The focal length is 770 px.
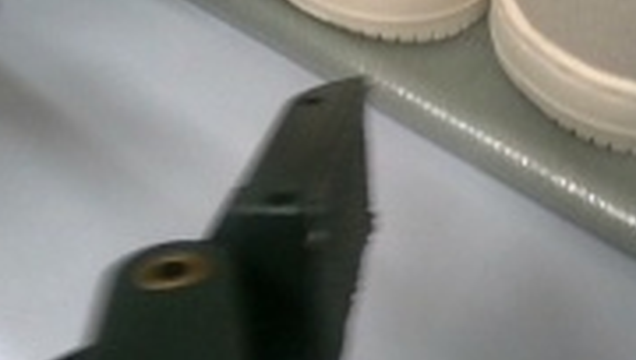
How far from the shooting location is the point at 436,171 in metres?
0.16

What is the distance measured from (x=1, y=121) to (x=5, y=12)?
0.04 meters

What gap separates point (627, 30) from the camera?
0.12m

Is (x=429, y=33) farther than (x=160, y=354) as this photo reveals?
Yes

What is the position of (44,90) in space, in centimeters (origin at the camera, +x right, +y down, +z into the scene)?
(-6.1, -2.1, 18.5)

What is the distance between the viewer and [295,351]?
7.8 cm

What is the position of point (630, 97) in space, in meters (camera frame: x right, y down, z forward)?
(0.057, -0.015, 0.134)

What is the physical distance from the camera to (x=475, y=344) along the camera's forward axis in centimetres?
14.0

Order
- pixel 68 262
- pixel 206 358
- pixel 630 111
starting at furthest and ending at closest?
pixel 68 262 > pixel 630 111 > pixel 206 358

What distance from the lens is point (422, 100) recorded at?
0.16 metres

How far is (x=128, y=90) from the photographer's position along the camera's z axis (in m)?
0.18

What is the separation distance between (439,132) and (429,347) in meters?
0.05

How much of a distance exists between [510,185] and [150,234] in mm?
73

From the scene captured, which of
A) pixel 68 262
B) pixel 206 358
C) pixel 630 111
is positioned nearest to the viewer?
pixel 206 358

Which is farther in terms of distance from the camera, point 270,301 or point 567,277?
point 567,277

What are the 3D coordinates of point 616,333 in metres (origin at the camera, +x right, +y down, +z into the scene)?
(0.055, 0.028, 0.137)

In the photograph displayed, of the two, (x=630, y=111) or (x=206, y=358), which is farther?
(x=630, y=111)

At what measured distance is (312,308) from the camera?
76 mm

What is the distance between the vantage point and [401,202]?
157 mm

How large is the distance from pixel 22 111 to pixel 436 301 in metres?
0.10

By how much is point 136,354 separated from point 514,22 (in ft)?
0.35

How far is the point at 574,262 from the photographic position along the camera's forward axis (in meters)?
0.14
